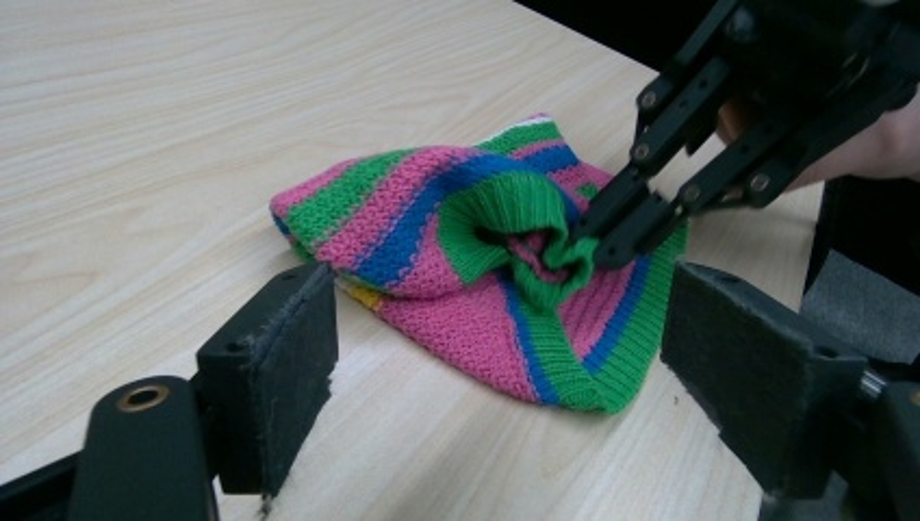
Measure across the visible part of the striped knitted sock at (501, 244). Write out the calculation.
True size ≈ 13.7 cm
Opposite edges: (382, 155), (651, 357)
Size in pixels = √((651 − 382)² + (357 − 155)²) = 336 px
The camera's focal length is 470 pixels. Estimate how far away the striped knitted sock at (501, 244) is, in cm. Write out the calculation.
Distance = focal length × true size / size in pixels = 470 × 13.7 / 336 = 19.2 cm
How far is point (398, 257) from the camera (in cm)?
17.4
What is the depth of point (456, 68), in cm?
35.0
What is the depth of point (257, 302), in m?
0.078
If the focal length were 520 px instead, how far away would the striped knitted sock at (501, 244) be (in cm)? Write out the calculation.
Distance = focal length × true size / size in pixels = 520 × 13.7 / 336 = 21.2 cm
